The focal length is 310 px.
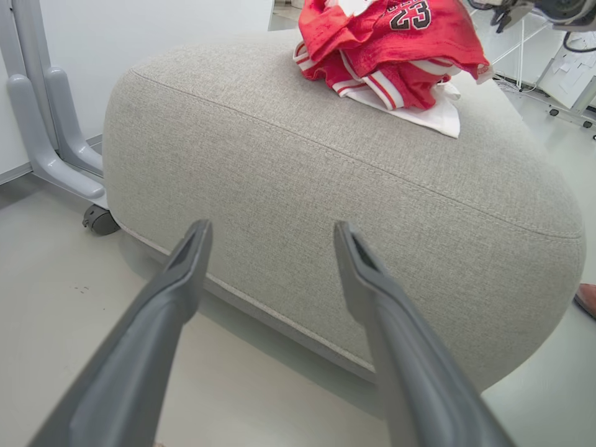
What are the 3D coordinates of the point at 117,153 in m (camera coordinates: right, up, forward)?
(-0.213, 0.084, 0.336)

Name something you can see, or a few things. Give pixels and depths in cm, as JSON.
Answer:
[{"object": "grey wheeled stand", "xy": [52, 123], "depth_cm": 50.3}, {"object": "seat", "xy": [338, 185], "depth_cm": 27.2}]

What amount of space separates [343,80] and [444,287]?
0.715 ft

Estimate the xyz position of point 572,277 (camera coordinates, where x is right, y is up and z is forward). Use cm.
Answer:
(22.9, -4.5, 27.1)

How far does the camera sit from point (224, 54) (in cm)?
34.1

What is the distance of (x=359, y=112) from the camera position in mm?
301

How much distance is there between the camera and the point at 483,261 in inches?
10.37

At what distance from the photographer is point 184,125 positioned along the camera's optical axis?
295 mm

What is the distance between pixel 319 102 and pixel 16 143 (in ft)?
1.75

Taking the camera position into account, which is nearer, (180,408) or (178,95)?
(178,95)

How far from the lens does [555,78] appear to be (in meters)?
2.59

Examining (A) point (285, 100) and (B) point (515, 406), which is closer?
(A) point (285, 100)

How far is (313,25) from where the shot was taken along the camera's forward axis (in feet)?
0.96

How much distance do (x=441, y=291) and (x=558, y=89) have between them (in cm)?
327.5

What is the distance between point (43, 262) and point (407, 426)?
572 mm

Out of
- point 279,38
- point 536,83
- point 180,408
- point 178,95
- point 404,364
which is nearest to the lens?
point 404,364

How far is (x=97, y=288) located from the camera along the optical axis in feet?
1.44

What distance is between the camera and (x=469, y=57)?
10.54 inches
